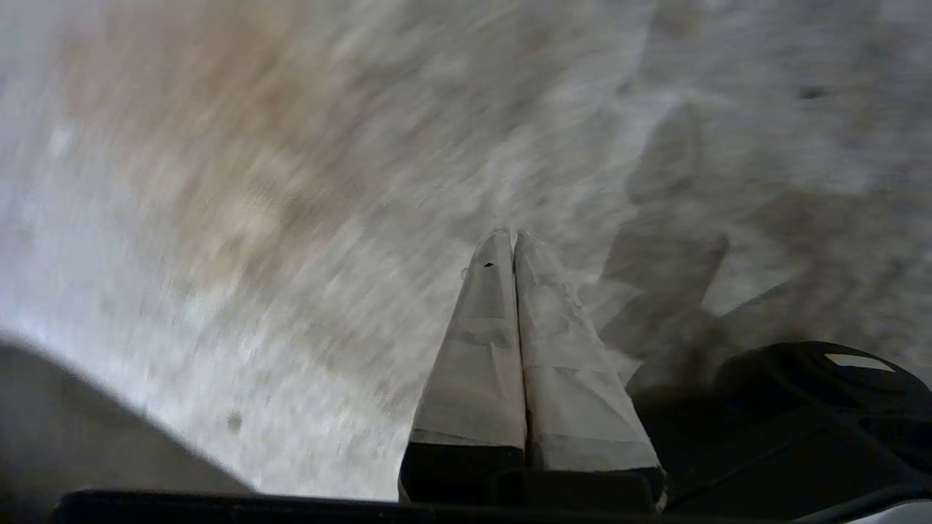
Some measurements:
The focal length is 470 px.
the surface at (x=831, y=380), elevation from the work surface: 3.5 inches
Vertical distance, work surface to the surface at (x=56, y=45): 0.0 inches
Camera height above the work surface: 17.4 inches
